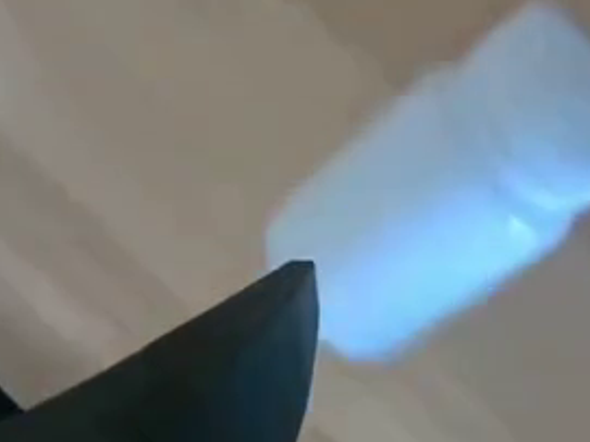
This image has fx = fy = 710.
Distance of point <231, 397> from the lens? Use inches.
The depth is 2.8 inches.
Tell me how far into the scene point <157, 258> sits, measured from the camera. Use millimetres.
It's about 212 millimetres away.
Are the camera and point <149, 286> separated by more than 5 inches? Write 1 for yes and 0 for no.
1
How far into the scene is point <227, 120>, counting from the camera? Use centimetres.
The depth is 18.2 centimetres.
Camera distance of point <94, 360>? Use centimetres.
Close to 24.3 centimetres.
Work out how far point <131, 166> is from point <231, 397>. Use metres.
It comes to 0.142 metres.
